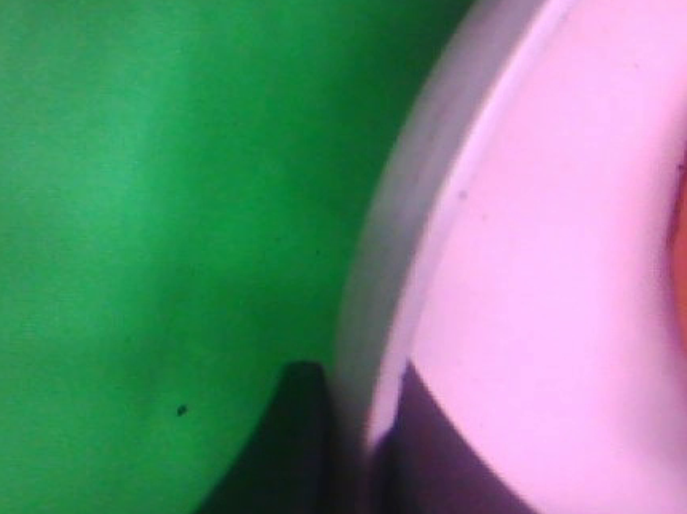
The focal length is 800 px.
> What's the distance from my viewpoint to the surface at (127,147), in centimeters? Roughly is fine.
19 centimeters
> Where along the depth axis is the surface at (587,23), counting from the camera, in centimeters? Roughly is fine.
12 centimeters
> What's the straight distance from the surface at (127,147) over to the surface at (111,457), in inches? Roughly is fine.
3 inches
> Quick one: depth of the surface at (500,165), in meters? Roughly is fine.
0.12 meters
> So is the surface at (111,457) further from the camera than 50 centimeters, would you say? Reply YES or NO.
NO
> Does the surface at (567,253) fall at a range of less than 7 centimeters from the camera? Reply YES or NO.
NO
